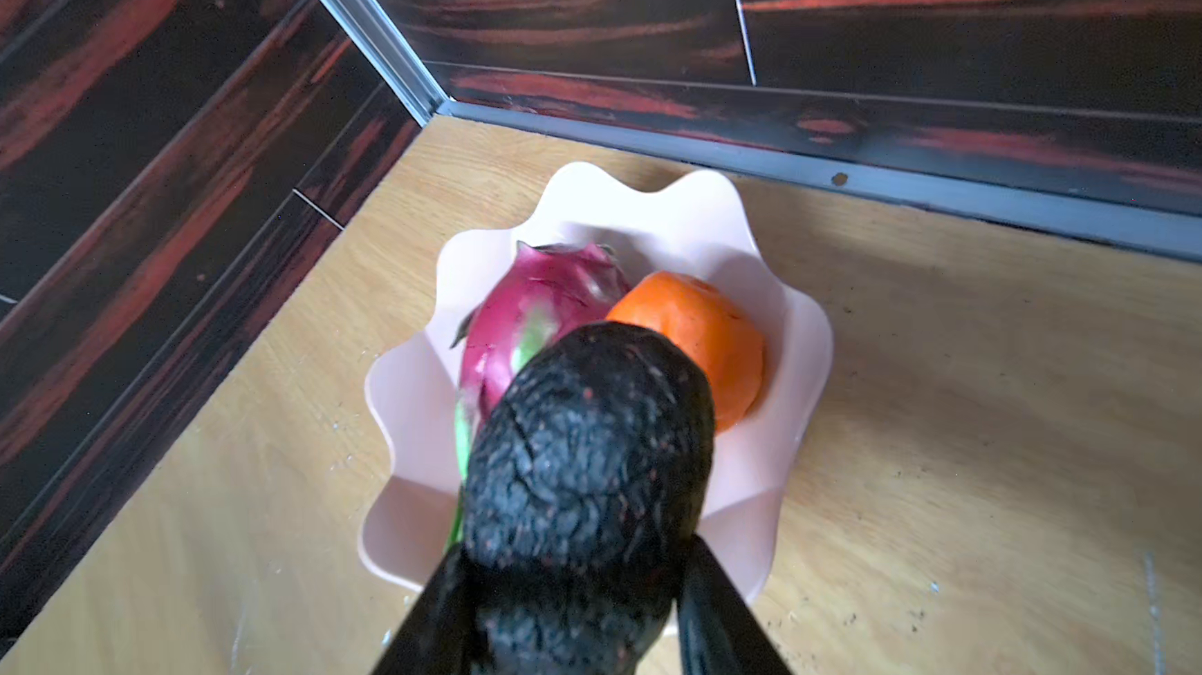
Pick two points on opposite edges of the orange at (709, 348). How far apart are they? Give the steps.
True size ~ 6.7 cm
Edges: (642, 281), (759, 399)
Size in pixels = sqrt((759 - 642)**2 + (399 - 281)**2) = 166 px
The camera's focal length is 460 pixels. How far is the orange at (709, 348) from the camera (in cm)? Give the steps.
Distance from the camera = focal length * true size / size in pixels = 460 * 6.7 / 166 = 18.6 cm
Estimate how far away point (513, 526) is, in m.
0.07
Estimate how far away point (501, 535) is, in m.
0.07
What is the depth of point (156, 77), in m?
0.44
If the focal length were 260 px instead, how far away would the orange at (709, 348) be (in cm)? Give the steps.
Distance from the camera = focal length * true size / size in pixels = 260 * 6.7 / 166 = 10.5 cm
